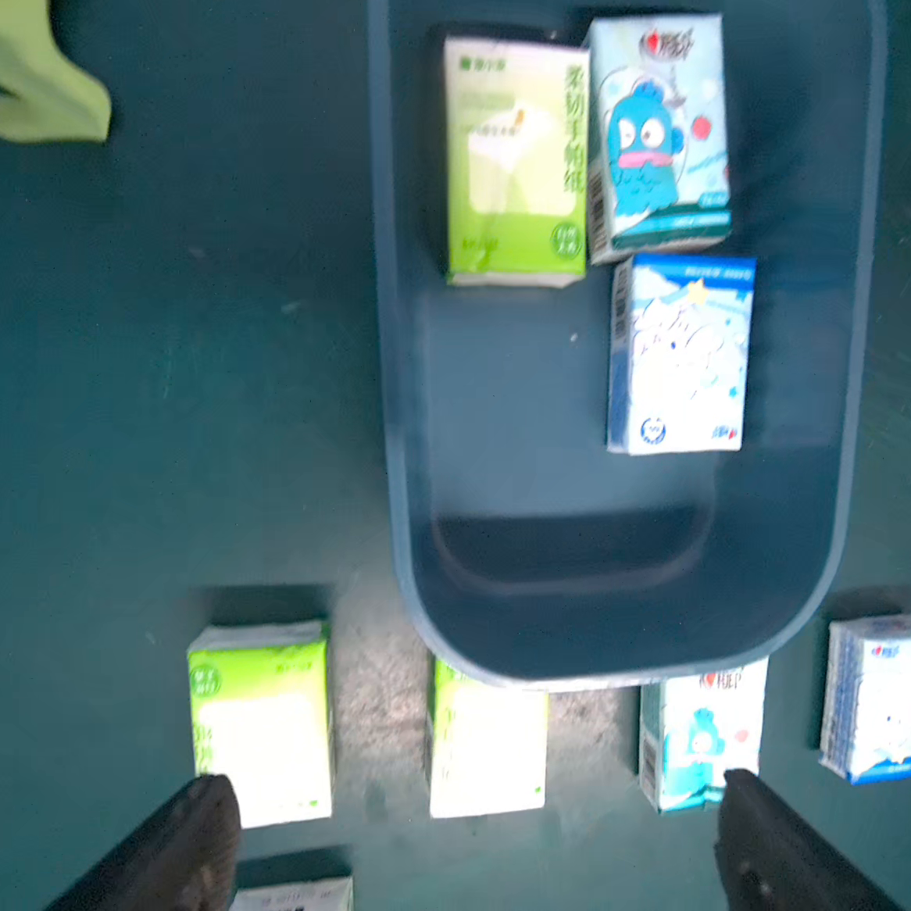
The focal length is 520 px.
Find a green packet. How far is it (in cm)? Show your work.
Pixel: (513, 159)
Opposite edges: (447, 160), (586, 162)
Size in the image = sqrt((586 - 447)^2 + (162 - 160)^2) = 139 px
Real size: about 5.0 cm
Distance from the camera = focal length * real size / size in the image = 520 * 5.0 / 139 = 18.7 cm
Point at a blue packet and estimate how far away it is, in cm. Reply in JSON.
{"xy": [658, 128], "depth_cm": 19.1}
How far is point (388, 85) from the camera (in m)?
0.145
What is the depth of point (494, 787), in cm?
22.8
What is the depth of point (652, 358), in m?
0.206
